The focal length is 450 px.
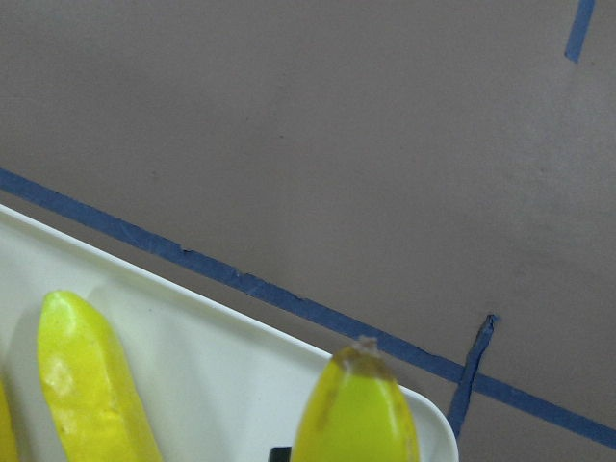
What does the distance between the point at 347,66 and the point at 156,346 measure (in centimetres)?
18.4

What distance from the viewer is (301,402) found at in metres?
0.224

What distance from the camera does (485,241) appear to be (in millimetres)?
252

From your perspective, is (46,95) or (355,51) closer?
(46,95)

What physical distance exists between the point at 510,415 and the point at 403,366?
0.064 meters

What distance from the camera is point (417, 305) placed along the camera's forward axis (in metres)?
0.242

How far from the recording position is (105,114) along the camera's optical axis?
236 millimetres

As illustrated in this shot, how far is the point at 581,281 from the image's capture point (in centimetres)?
25.6

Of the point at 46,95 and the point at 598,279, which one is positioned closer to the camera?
the point at 46,95

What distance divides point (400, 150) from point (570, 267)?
118mm

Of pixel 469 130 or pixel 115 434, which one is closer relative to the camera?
pixel 115 434

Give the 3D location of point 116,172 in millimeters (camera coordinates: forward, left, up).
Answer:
(232, 99, 32)

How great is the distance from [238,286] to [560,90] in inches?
8.90

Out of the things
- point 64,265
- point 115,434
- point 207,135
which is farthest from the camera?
point 207,135

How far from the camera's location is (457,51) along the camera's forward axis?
26.8 cm

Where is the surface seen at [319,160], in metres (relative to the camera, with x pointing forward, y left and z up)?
(0.247, -0.006, 0.040)

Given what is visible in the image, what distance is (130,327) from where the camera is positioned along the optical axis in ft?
0.725

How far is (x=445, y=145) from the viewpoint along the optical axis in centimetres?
25.8

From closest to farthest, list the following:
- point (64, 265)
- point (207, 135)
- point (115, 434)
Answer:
point (115, 434) → point (64, 265) → point (207, 135)

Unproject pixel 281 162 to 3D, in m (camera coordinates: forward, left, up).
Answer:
(0.244, 0.015, 0.039)

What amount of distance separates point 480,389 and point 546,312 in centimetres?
5.8

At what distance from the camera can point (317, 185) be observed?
24.5 cm

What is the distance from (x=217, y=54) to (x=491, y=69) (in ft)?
0.532
